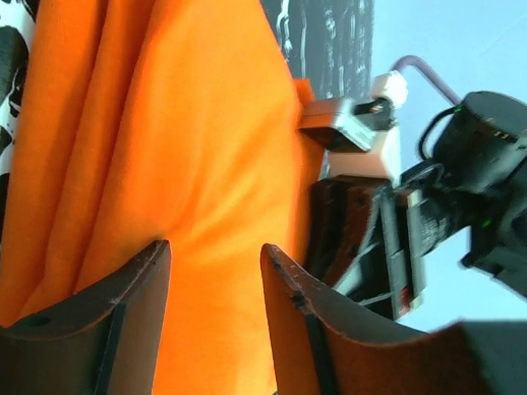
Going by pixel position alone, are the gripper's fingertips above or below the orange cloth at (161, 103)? Below.
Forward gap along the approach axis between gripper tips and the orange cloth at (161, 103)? Around 3.1 centimetres.
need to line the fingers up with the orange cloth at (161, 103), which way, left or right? Left.
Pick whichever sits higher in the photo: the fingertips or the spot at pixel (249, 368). The fingertips.
